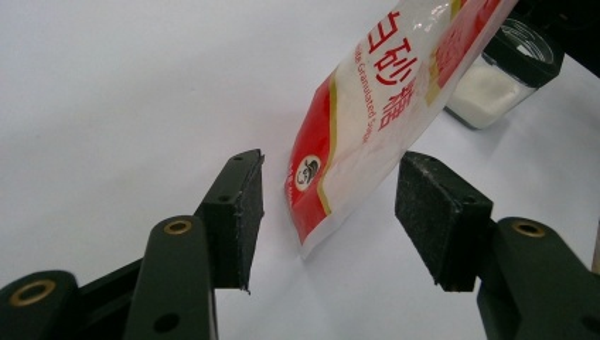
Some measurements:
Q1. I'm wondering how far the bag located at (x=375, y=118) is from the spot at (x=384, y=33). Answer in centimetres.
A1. I get 5.1 centimetres.

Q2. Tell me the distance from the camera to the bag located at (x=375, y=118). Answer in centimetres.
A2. 14.1 centimetres, roughly.

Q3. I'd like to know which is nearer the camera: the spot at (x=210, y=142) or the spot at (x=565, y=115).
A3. The spot at (x=210, y=142) is the nearer one.

